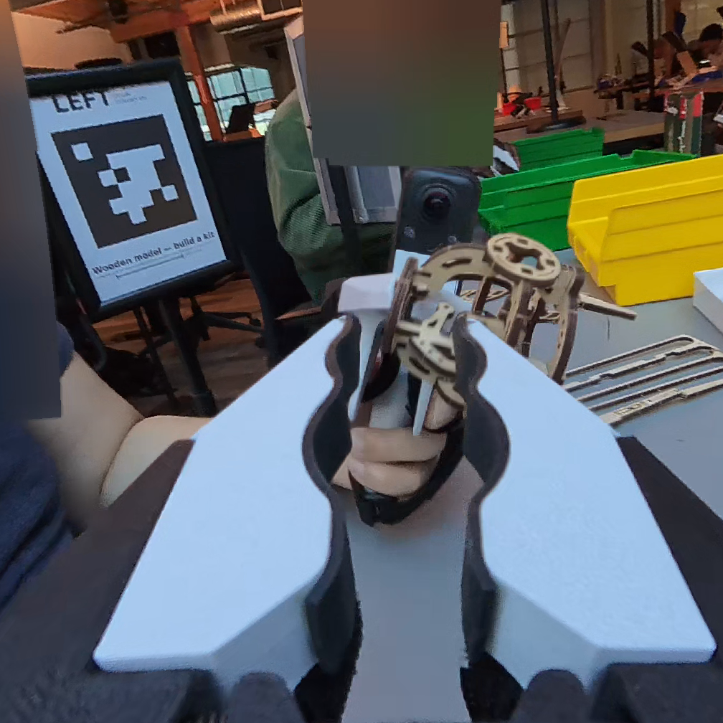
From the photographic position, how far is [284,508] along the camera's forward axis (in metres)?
0.082

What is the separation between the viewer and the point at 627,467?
84mm

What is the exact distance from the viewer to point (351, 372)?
12.5 cm

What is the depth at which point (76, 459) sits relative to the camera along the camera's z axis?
451mm

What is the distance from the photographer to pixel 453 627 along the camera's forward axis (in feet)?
0.844

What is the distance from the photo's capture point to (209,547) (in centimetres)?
7.7

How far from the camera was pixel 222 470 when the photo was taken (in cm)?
9.0

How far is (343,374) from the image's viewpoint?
0.119 metres
